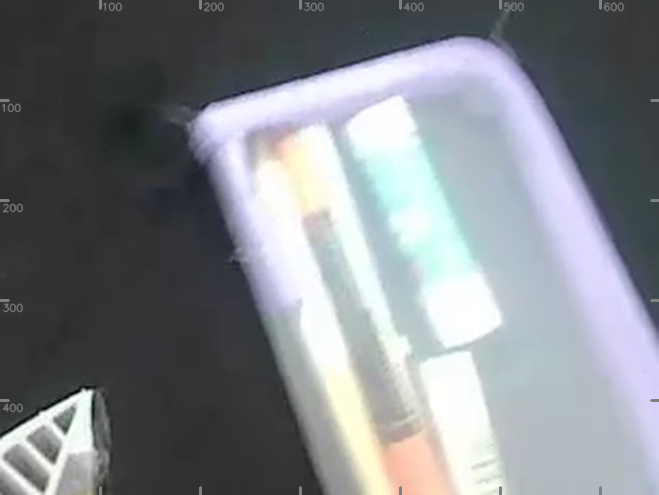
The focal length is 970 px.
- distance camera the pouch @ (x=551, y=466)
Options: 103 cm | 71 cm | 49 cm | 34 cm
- 34 cm
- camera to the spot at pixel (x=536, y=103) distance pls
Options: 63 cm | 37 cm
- 37 cm
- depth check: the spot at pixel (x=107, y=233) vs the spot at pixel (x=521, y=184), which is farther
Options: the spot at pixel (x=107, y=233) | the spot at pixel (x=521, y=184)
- the spot at pixel (x=521, y=184)
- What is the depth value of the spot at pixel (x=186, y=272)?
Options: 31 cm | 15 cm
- 31 cm
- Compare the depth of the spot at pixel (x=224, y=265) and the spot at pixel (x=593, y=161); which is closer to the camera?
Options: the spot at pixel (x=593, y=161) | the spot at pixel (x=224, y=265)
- the spot at pixel (x=224, y=265)
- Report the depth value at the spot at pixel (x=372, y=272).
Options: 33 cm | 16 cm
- 33 cm
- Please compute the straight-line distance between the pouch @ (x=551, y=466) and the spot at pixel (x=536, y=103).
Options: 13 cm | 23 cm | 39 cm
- 13 cm
